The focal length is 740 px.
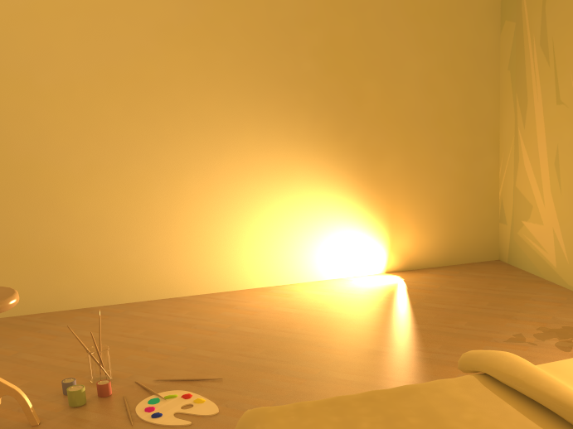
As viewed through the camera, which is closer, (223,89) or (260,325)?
(260,325)

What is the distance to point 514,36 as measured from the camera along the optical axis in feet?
15.8

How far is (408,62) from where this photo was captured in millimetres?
4894

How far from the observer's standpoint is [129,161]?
4.59m

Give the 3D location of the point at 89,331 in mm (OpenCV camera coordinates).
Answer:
(-1105, 661, 4185)

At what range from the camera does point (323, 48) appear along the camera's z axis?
4757 mm

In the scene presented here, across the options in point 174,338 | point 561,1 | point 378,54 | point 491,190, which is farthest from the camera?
point 491,190

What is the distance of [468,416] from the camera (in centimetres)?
187

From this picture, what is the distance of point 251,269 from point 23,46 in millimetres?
1894

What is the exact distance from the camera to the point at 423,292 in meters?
4.54

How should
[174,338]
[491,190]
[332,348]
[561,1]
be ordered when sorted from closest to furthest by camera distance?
[332,348], [174,338], [561,1], [491,190]

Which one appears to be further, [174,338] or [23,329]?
[23,329]

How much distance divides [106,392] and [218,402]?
1.69 ft

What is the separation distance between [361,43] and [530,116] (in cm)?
119

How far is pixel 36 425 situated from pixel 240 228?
6.85ft

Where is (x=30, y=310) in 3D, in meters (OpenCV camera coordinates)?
(-1.56, 0.59, 4.60)

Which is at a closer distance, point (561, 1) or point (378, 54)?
point (561, 1)

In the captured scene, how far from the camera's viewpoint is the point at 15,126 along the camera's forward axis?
174 inches

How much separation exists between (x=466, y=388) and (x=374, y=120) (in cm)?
307

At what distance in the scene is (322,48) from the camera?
15.6ft

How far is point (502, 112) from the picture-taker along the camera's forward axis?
199 inches

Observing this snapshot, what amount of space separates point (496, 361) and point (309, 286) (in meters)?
2.79

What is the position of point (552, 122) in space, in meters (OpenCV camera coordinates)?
(1.64, -0.57, 4.46)
